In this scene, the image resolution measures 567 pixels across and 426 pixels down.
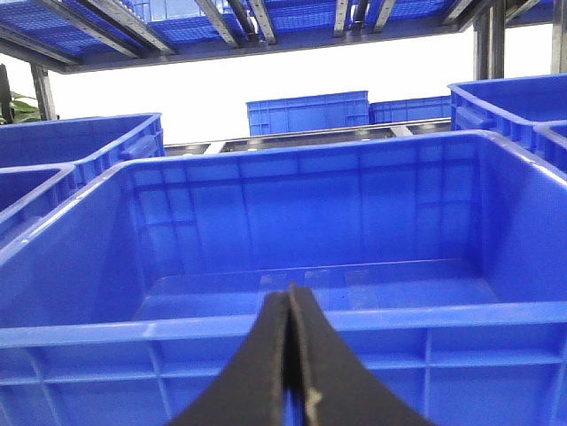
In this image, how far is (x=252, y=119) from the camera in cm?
155.3

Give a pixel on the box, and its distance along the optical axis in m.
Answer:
[496, 320], 0.203 m

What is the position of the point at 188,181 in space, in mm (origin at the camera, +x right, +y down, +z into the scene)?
(-110, -26, 520)

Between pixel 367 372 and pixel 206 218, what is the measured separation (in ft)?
1.556

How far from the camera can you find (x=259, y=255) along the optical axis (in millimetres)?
553

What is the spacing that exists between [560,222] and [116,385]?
331 millimetres

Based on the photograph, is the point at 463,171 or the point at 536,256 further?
the point at 463,171

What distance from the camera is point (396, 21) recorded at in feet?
6.653

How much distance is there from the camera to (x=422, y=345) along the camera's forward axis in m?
0.217

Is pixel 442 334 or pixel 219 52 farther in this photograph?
pixel 219 52

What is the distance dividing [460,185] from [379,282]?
146 mm

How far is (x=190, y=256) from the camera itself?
1.836 ft

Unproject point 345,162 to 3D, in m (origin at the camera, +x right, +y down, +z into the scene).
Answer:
(0.075, -0.046, 0.501)

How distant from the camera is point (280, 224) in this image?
1.753 feet

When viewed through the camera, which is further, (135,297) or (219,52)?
(219,52)

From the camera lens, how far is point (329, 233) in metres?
0.536

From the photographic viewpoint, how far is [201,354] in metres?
0.224

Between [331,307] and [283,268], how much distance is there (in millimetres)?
95
